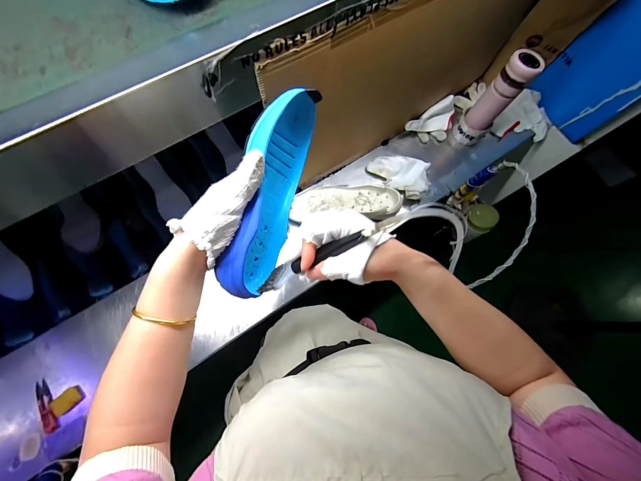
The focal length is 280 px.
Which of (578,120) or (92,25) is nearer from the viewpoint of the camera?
(92,25)

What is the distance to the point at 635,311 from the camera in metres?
1.651

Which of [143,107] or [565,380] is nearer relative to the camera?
[565,380]

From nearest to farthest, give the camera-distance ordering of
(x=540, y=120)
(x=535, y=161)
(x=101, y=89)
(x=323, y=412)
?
1. (x=323, y=412)
2. (x=101, y=89)
3. (x=540, y=120)
4. (x=535, y=161)

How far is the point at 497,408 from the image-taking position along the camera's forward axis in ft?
0.727

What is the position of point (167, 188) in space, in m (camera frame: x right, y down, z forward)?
(-0.396, -0.133, 0.727)

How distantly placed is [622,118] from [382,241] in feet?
3.012

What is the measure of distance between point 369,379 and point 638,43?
3.443 ft

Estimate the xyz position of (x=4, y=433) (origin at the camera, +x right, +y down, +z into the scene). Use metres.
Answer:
(-0.625, 0.381, 0.556)

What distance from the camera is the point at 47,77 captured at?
295mm

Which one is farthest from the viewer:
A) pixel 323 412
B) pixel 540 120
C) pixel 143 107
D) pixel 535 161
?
pixel 535 161

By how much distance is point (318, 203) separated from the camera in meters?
0.710

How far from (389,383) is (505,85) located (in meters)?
0.737

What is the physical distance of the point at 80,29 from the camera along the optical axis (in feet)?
1.029

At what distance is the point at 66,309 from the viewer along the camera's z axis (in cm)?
67.1

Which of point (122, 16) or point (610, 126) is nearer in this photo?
point (122, 16)

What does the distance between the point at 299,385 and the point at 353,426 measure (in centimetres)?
6.3

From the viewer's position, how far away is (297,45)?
0.363m

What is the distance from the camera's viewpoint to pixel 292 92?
0.302m

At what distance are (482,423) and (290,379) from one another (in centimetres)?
16.1

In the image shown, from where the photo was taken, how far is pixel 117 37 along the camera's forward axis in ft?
1.029

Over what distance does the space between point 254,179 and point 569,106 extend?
1.021 m

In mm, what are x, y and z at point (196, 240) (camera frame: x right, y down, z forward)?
(-122, 0, 277)
